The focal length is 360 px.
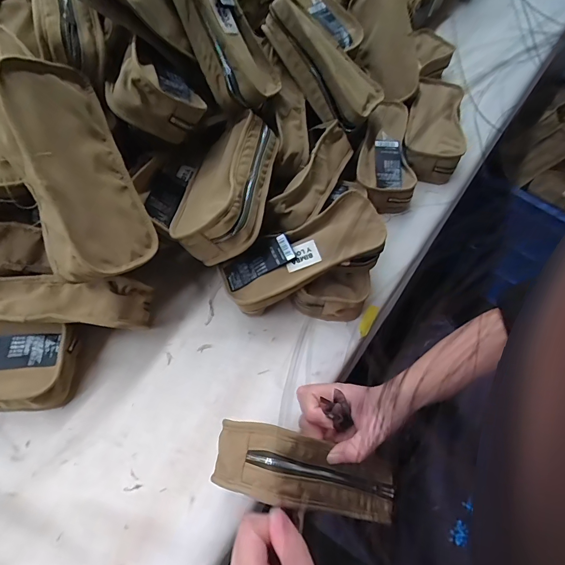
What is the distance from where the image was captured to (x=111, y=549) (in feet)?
1.078

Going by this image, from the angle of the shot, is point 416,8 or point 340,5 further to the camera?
point 416,8

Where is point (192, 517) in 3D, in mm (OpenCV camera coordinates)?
(-85, 224, 344)

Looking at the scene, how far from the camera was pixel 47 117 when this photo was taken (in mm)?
307

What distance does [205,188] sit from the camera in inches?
15.94

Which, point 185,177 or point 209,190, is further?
point 185,177

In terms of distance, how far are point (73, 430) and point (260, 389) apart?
197 mm

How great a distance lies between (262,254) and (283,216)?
52mm

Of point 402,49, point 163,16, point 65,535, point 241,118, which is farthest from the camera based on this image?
point 402,49

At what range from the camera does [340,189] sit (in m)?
0.491

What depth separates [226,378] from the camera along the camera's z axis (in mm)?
407

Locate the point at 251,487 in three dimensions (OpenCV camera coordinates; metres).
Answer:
(-0.023, 0.155, 0.273)

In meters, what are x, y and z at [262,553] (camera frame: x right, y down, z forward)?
(-0.013, 0.174, 0.232)

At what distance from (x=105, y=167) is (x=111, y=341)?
0.194 meters

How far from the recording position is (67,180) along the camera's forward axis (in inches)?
12.18

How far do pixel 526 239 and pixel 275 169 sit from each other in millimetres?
907

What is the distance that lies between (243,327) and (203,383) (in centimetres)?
7.9

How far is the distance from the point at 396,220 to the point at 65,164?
0.414m

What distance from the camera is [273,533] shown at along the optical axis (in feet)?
0.788

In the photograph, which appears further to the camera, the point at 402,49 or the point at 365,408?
the point at 402,49

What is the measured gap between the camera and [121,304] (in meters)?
0.358

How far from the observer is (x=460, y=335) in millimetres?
417

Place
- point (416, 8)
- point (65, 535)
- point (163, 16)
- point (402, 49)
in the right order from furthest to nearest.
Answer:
point (416, 8) → point (402, 49) → point (163, 16) → point (65, 535)
